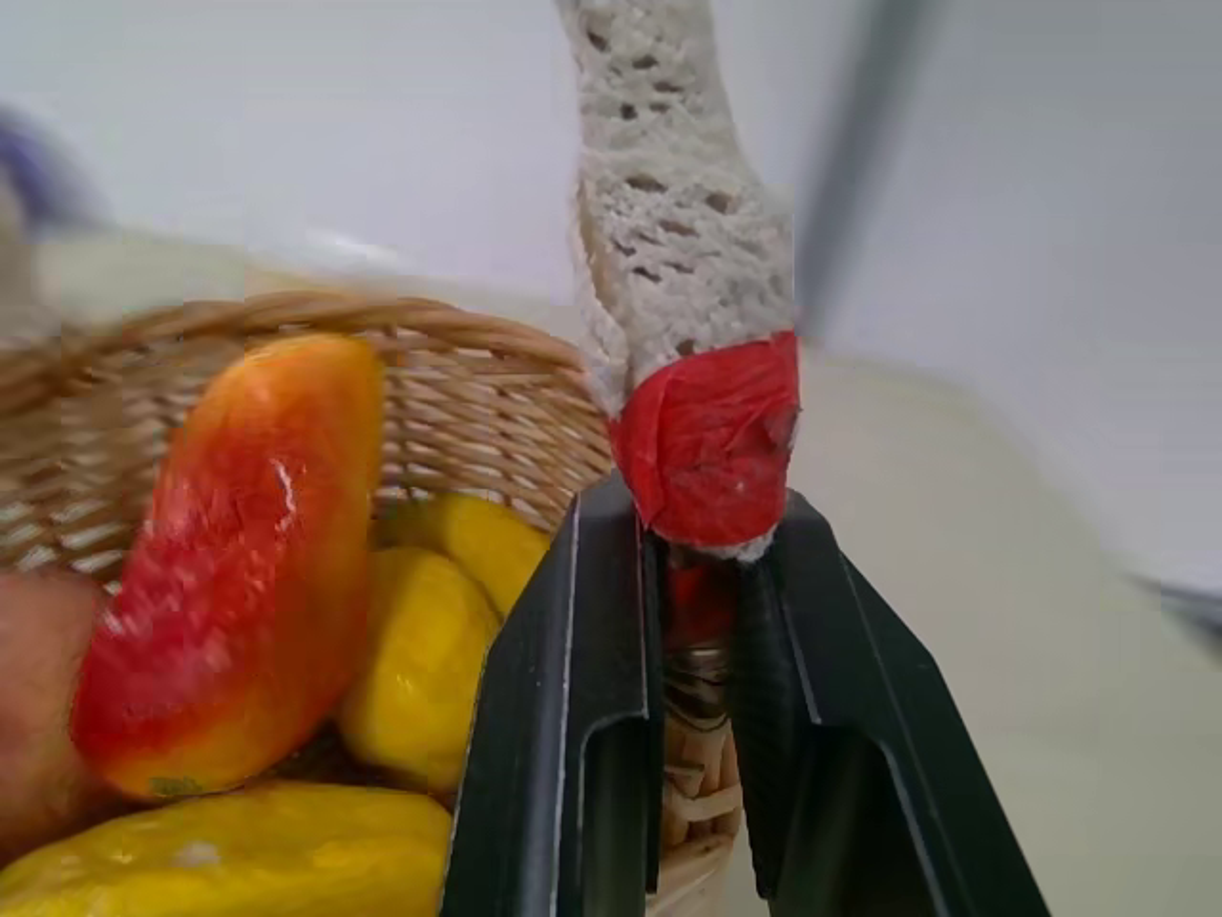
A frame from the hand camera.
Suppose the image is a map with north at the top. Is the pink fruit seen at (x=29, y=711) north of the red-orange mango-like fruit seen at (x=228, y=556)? no
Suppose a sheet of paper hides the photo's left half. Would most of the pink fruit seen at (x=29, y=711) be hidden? yes
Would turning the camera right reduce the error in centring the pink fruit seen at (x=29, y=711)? no
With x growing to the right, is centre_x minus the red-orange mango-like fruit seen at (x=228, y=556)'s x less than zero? no
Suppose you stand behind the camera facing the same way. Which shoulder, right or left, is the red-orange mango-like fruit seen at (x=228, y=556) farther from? right
